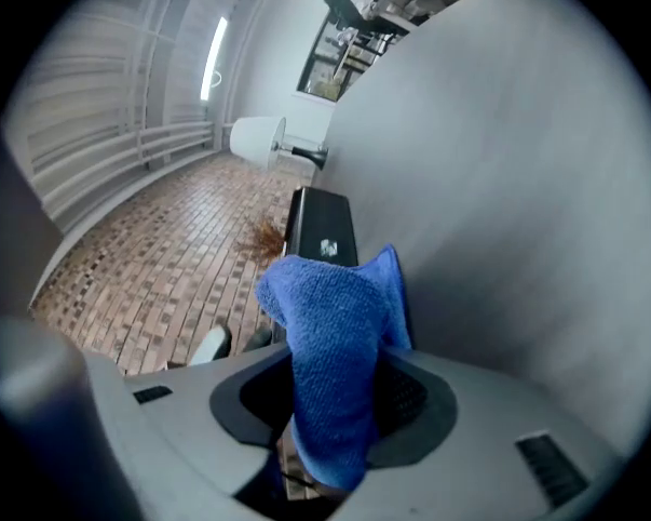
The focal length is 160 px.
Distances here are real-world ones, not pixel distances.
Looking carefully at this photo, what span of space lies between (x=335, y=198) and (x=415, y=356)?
0.735ft

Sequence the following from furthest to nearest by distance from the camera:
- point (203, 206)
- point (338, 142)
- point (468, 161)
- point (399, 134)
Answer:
point (203, 206) → point (338, 142) → point (399, 134) → point (468, 161)

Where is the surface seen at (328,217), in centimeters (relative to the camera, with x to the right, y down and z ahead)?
(0.4, -5.5, 20.6)

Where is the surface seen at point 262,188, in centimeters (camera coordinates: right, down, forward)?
(-67.7, -77.5, 162.2)

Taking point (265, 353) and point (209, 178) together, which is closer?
point (265, 353)

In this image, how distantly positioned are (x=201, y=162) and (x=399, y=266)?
2.802 meters

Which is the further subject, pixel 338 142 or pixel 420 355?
pixel 338 142

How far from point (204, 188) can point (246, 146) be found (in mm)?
1241

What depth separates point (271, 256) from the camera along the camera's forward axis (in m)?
0.638

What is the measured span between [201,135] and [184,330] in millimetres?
2996

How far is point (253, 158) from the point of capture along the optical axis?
20.94 inches

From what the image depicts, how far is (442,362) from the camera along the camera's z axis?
0.207 feet

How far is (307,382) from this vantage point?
79 millimetres

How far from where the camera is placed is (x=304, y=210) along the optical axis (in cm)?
20.0

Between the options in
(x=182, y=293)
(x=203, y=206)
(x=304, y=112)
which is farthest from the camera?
(x=304, y=112)

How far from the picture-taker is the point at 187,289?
2.099 feet

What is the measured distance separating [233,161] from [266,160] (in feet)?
7.419

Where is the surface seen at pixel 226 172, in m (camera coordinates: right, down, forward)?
(-1.235, -1.094, 1.712)

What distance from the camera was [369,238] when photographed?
17.1cm

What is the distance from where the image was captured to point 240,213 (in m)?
1.185

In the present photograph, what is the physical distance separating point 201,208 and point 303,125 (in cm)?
272.1

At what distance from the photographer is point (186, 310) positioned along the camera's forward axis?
1.878 feet

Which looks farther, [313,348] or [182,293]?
[182,293]
